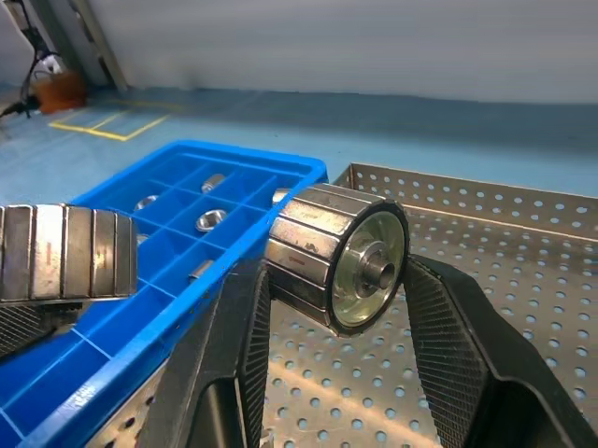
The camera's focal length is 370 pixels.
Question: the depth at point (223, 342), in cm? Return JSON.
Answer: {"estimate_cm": 6.4}

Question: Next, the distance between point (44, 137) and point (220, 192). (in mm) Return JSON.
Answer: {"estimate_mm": 650}

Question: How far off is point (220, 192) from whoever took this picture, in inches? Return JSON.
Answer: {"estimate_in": 15.2}

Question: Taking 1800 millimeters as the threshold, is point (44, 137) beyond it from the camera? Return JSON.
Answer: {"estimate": false}

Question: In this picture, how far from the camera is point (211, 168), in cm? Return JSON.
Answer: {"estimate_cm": 42.9}

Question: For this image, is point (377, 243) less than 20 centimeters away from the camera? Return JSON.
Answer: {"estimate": true}

